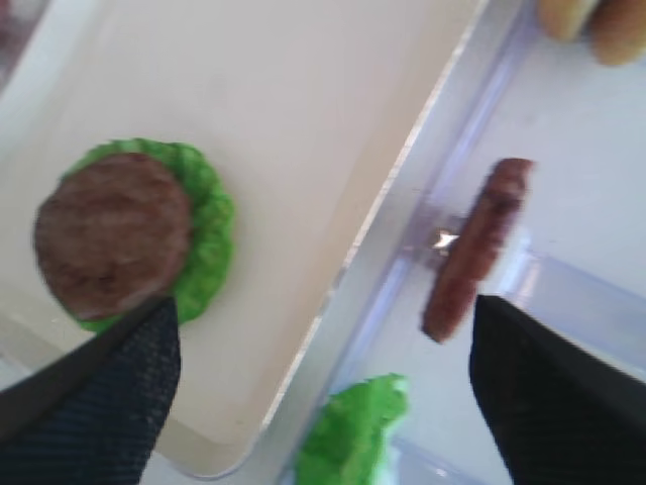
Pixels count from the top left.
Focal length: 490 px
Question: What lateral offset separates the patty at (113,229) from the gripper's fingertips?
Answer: Left 115 millimetres.

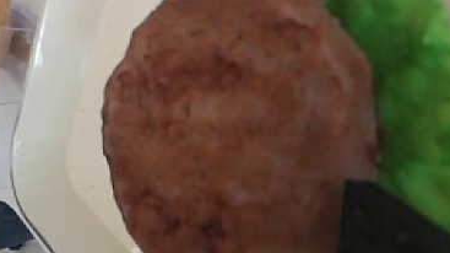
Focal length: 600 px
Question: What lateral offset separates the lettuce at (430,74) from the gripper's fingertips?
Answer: Right 61 millimetres.

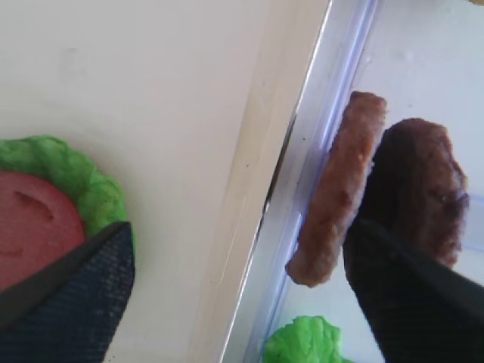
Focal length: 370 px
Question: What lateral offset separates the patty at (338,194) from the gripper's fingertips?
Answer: Right 34 millimetres.

